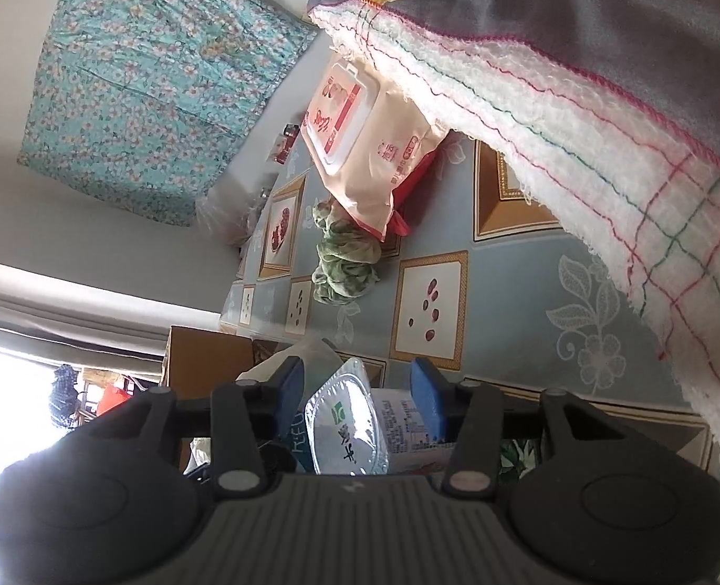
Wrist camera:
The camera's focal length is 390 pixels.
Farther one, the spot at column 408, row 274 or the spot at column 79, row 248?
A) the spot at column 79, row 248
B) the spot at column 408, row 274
A
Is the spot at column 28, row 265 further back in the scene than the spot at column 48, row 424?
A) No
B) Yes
A
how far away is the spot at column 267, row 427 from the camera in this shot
0.1 meters
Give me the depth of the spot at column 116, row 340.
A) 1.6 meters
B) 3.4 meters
A
